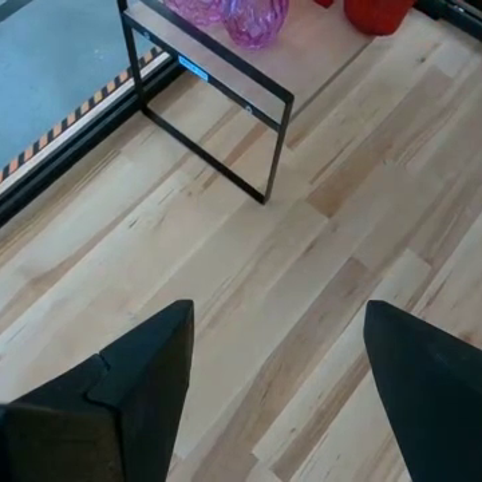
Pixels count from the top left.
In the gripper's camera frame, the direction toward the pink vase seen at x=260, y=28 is up.
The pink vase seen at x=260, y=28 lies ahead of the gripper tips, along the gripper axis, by 33.1 centimetres.
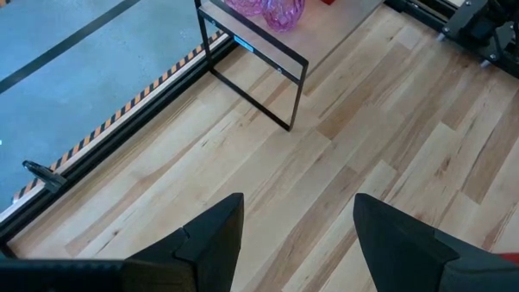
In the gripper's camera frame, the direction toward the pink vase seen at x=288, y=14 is up.
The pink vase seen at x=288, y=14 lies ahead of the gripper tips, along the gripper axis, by 33.0 centimetres.
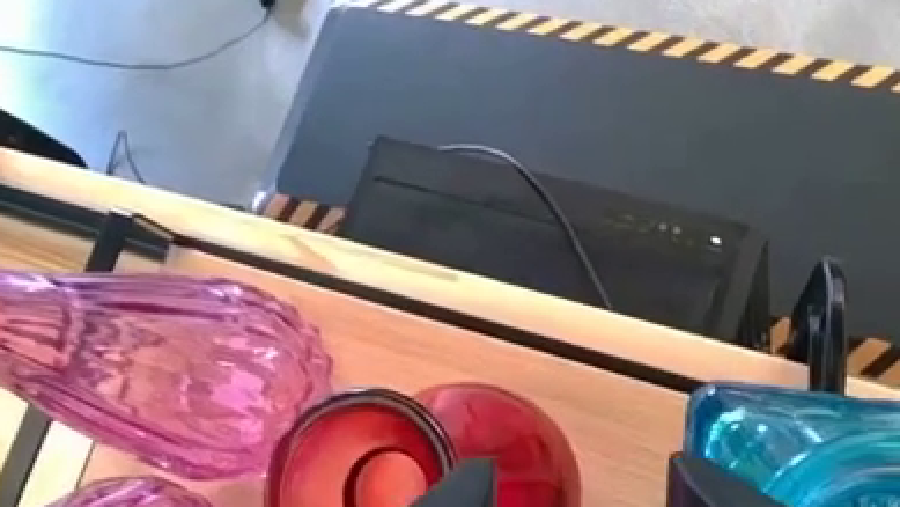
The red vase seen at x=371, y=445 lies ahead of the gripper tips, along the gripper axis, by 5.2 centimetres.
